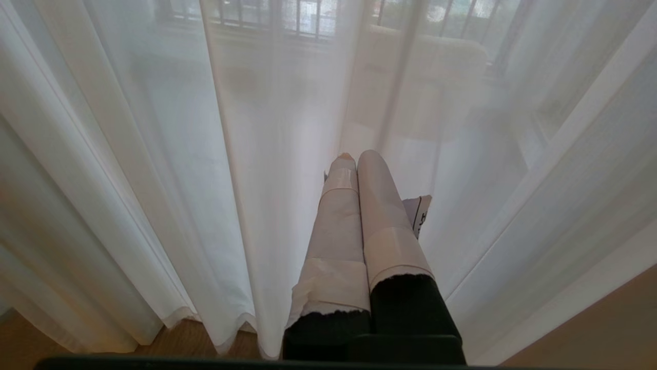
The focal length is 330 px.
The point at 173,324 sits 1059 mm from the camera.
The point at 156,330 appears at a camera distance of 1046 mm.
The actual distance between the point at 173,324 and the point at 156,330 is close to 54 mm.
